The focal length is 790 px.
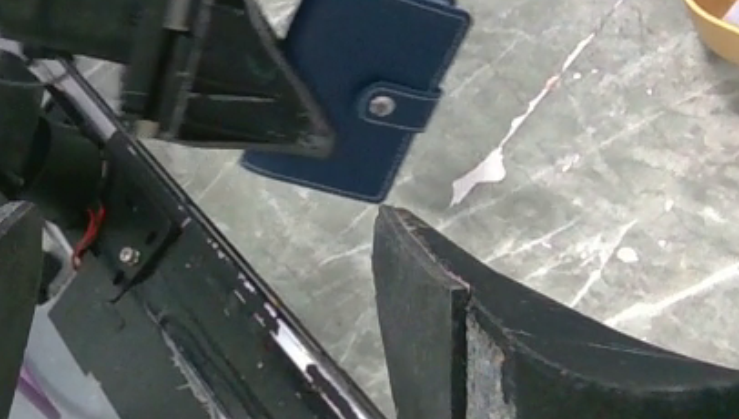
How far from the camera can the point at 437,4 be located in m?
0.346

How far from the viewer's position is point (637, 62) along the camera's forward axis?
41.0cm

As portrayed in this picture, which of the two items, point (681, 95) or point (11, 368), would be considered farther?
point (681, 95)

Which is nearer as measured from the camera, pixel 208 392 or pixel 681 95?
pixel 681 95

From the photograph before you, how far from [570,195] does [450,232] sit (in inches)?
2.44

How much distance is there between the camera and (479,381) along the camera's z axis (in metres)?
0.090

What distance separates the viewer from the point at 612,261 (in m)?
0.387

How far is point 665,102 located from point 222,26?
216 mm

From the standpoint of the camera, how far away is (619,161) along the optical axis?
399 millimetres

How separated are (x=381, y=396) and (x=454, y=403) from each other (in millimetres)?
322

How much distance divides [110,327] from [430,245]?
42.8 centimetres

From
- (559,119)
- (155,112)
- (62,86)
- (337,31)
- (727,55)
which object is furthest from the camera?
(62,86)

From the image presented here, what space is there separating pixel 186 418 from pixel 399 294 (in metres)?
0.360

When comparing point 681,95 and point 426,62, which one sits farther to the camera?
point 681,95

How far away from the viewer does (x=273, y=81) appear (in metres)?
0.339

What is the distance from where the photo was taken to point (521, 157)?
0.423m

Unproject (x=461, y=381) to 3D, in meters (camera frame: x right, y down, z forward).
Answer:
(0.010, 0.020, 0.097)

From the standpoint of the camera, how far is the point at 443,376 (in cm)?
10.5

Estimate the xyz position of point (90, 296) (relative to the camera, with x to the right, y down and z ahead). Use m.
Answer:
(-0.190, 0.060, 0.522)

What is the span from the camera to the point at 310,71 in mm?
348

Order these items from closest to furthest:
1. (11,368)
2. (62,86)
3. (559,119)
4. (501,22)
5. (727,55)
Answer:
(11,368) < (727,55) < (559,119) < (501,22) < (62,86)

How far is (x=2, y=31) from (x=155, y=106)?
67mm

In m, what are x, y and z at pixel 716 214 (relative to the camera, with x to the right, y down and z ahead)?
(0.148, 0.001, 0.374)
